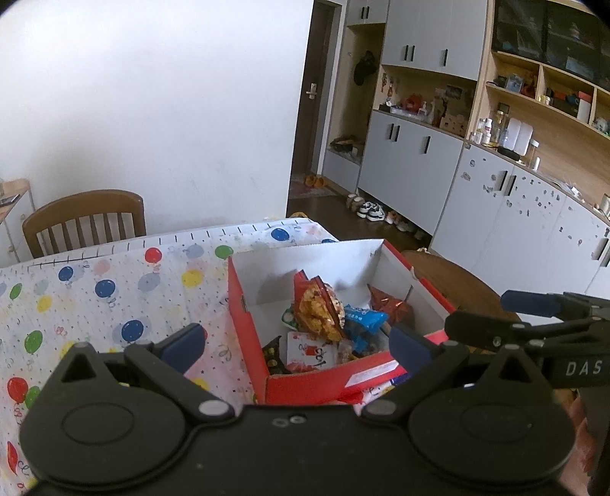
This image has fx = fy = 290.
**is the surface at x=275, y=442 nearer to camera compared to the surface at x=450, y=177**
Yes.

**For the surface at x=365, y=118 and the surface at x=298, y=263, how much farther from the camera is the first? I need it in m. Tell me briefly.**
Something like 2.30 metres.

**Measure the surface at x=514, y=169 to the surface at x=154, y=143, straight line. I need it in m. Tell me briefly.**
Roughly 1.97 metres.

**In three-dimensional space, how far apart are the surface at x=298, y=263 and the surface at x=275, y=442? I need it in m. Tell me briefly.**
About 0.41 metres, straight-line.

